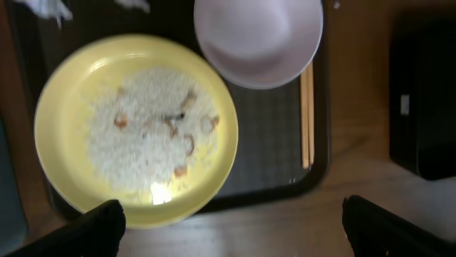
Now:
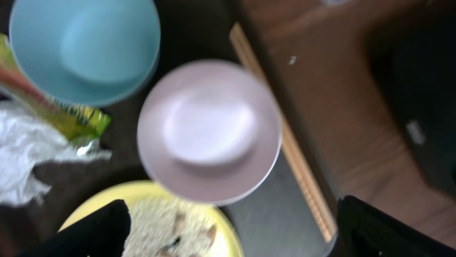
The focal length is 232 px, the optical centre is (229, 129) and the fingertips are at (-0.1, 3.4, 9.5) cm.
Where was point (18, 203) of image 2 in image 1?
[37, 11]
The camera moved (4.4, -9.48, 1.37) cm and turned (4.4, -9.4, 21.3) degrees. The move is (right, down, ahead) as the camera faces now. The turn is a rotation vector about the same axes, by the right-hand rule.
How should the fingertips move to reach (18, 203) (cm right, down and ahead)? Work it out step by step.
Match in image 1: (37, 11)
Lens distortion: small
Without the rotation = (37, 11) rotated by (-4.4, 9.4, -21.3) degrees = (75, 104)
Parallax in y = 104 - 203 = -99 px
Pixels from centre = 104 - 129 = -25 px
Depth = (focal length * move down - pixels from centre * move ahead) / parallax = (232 * (-9.48) - (-25) * 1.37) / (-99) = (-2199.36 - (-34.25)) / (-99) = -2165.11 / (-99) = 21.9 cm
Right of the camera ~ -20.2 cm
Down from the camera ~ 7.1 cm
Offset = (right, down, depth) - fingertips = (-20.2, 7.1, 21.9) - (-0.1, 3.4, 9.5) = (-20.1, 3.7, 12.4) cm
Would the fingertips close on that exact spot? no
